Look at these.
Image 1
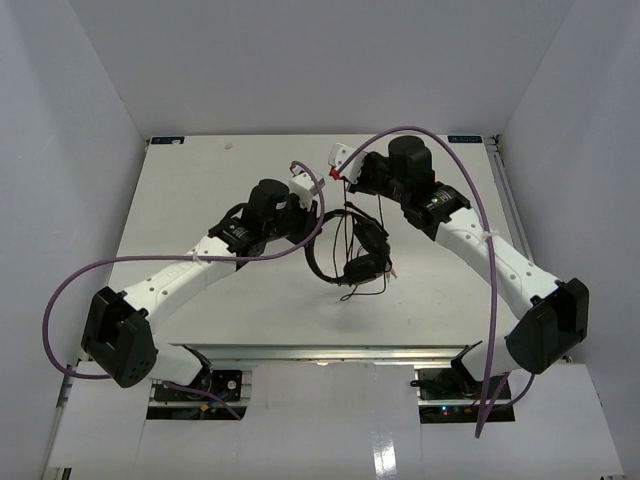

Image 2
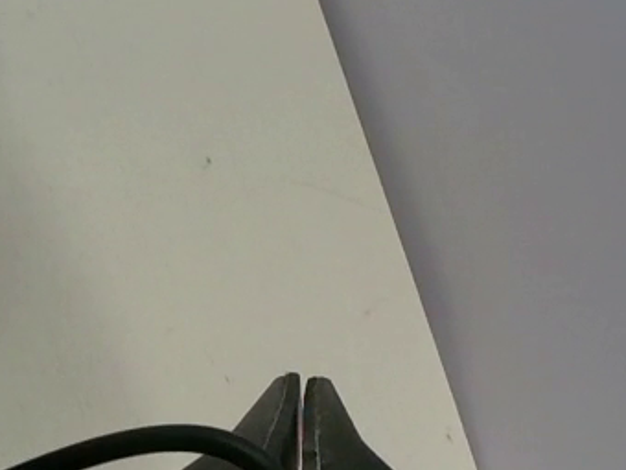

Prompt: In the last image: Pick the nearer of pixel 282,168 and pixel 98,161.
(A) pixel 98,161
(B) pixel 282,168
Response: A

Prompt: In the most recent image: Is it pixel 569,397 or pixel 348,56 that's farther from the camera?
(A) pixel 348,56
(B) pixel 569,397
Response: A

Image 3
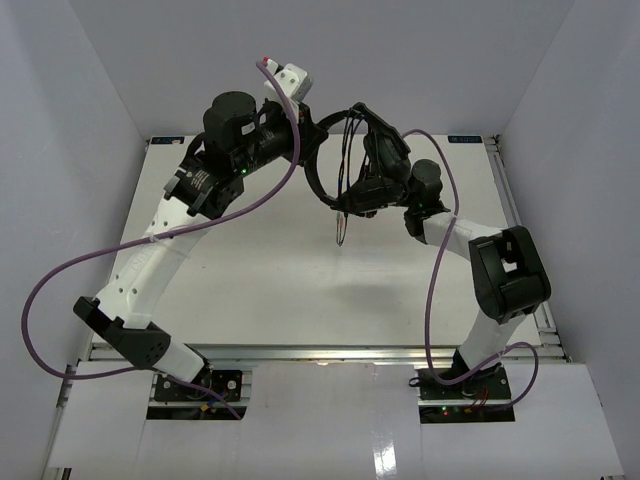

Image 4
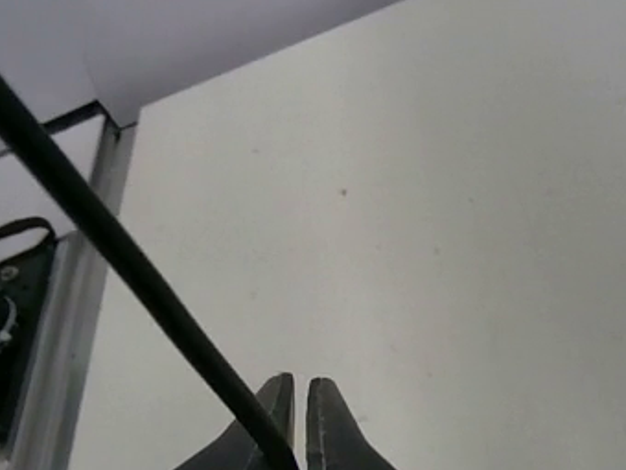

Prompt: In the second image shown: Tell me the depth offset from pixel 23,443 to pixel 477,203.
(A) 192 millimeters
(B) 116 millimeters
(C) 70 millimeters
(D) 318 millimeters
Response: A

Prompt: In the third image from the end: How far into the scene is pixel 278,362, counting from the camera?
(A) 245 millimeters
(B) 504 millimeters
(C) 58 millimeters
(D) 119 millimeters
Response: B

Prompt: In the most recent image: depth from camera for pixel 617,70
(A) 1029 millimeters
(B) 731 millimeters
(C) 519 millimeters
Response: C

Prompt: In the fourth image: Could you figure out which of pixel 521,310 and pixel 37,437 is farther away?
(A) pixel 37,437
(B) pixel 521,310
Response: A

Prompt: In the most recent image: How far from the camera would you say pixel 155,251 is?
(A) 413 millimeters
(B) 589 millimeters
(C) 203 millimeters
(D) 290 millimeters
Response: B

